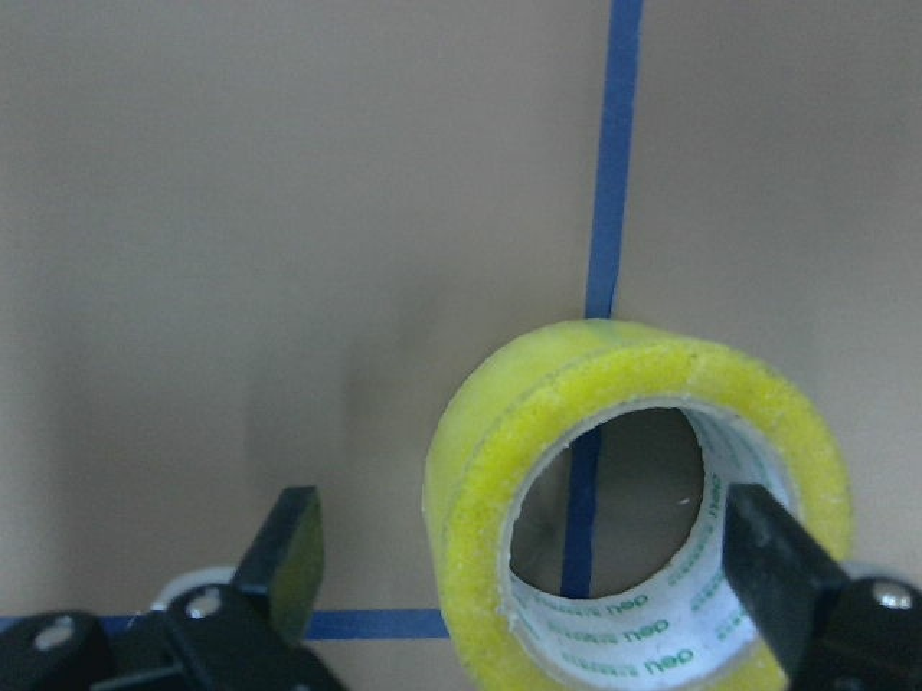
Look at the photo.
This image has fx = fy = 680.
The gap between the jaw tips and the tape @ [677, 632] is about 3.1 in.
